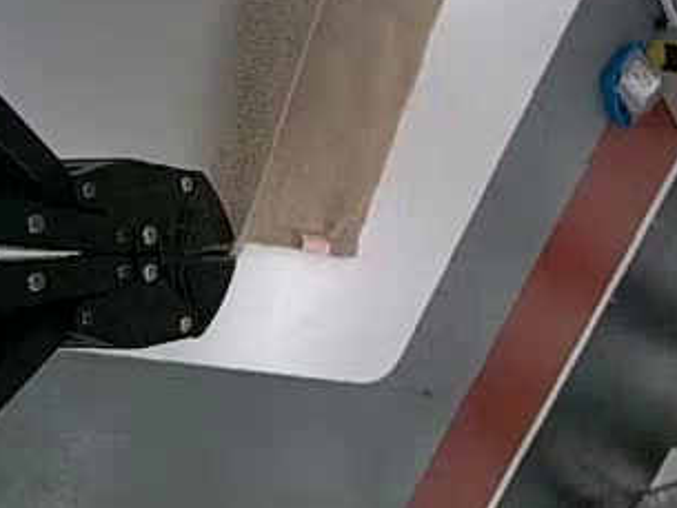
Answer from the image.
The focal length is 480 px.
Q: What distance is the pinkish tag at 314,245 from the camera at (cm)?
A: 42.4
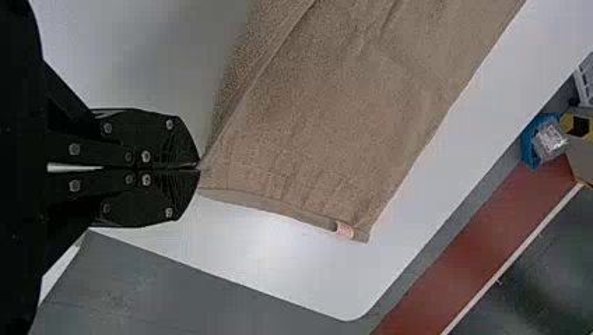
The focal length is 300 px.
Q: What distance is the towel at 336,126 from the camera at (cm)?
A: 33.8
